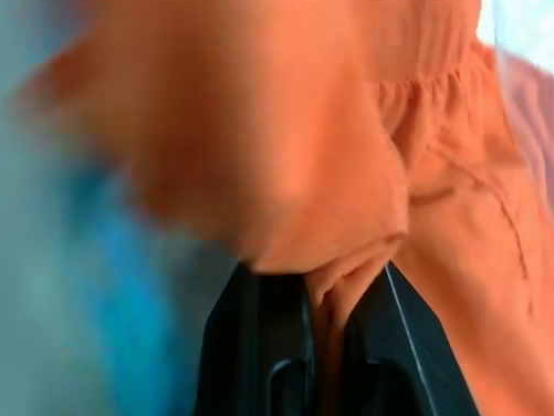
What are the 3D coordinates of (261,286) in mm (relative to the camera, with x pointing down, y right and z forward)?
(12, -2, 67)

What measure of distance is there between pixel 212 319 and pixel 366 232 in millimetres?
27

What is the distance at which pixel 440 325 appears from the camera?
0.067m

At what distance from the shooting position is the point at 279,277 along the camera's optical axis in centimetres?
6.8

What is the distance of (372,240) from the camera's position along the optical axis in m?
0.070

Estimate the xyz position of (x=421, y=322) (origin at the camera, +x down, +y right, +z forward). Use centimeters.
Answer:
(1.7, 2.2, 6.7)

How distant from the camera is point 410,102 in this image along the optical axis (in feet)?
0.379

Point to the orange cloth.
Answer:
[440, 220]

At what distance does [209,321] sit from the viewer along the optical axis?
64 millimetres

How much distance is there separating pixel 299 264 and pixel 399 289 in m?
0.016

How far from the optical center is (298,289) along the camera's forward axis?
2.65 inches

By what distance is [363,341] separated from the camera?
6.4 cm

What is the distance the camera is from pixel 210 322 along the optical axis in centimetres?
6.4
